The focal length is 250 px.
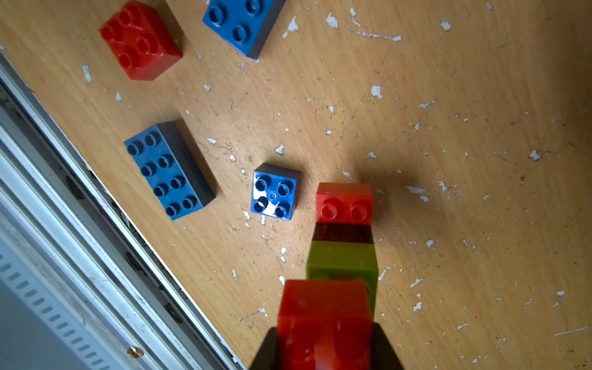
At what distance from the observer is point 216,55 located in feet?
0.588

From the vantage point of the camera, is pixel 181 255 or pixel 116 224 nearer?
pixel 181 255

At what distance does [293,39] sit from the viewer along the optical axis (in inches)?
6.59

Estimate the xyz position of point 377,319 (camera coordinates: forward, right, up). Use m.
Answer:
(0.225, 0.076, -0.116)

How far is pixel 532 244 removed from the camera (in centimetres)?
17.9

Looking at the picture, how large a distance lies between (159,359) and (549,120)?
417mm

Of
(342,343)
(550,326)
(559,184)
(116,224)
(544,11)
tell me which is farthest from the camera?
(116,224)

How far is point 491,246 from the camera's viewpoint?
0.185 m

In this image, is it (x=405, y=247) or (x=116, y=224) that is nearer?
(x=405, y=247)

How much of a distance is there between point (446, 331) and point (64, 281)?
1.242ft

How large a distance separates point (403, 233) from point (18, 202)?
13.74 inches

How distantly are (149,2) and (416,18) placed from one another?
0.171 meters

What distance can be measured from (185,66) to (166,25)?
25 mm

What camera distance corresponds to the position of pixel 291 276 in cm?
22.8

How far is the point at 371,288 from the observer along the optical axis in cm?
10.3

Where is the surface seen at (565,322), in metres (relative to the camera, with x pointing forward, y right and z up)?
(0.193, 0.230, -0.110)

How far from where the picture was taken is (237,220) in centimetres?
21.8

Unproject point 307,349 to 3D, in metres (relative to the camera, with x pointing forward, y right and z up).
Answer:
(0.078, 0.004, -0.049)

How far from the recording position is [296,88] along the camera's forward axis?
0.176 meters

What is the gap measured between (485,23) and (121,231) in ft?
1.118

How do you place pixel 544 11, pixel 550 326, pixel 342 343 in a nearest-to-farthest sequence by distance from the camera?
pixel 342 343
pixel 544 11
pixel 550 326

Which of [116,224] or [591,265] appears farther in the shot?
[116,224]

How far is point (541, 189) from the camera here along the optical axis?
0.166 metres
